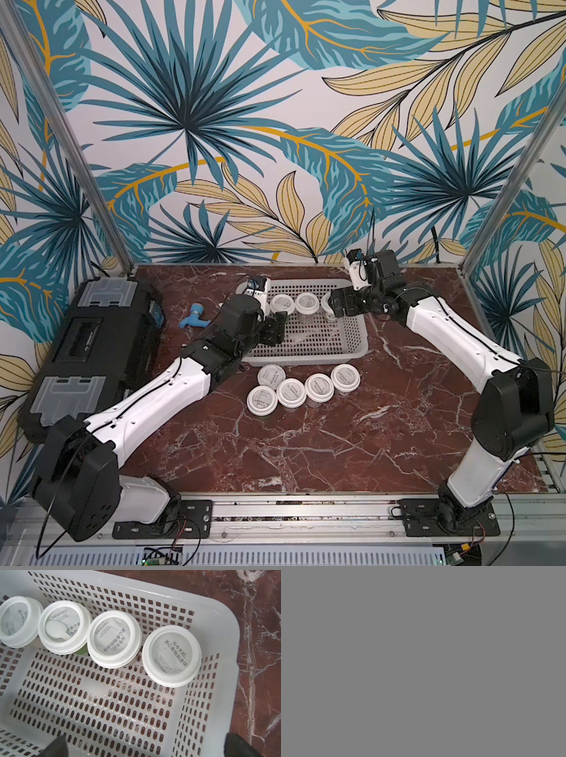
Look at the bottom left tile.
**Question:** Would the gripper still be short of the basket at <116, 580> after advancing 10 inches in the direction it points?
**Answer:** no

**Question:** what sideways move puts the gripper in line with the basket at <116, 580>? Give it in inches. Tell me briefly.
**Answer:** Probably 1.5 inches to the left.

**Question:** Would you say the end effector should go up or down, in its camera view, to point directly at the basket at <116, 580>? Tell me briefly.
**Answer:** Camera frame says up.

